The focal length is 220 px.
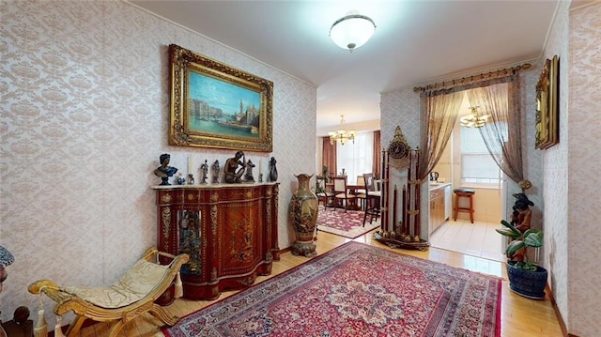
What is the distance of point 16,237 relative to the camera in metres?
1.53

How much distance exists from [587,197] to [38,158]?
4042 millimetres

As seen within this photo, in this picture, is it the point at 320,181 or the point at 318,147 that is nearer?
the point at 320,181

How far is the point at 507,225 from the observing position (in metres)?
2.42

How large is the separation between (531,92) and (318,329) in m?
3.82

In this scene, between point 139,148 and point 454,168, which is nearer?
point 139,148

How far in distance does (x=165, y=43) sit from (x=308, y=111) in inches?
88.0

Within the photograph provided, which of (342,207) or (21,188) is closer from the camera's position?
(21,188)

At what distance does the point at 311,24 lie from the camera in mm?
2230

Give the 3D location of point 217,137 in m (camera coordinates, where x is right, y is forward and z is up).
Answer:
(-0.98, 2.61, 0.37)

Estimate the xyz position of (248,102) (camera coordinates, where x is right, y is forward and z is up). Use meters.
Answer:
(-0.68, 2.90, 0.86)

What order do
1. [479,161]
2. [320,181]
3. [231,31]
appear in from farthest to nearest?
1. [320,181]
2. [479,161]
3. [231,31]

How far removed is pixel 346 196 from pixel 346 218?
63 cm

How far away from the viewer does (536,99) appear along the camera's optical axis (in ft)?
8.57

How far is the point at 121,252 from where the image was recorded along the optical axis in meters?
1.99

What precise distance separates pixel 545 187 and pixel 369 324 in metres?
2.68

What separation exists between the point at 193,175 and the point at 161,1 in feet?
5.39

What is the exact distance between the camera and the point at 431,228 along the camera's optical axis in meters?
3.98

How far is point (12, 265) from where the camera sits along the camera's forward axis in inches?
59.9

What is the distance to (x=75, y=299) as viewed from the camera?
4.55ft

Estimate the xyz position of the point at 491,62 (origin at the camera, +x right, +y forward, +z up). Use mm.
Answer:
(2574, 2975, 1430)

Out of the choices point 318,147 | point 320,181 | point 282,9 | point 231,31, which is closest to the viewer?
point 282,9

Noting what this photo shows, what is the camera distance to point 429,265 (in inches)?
115
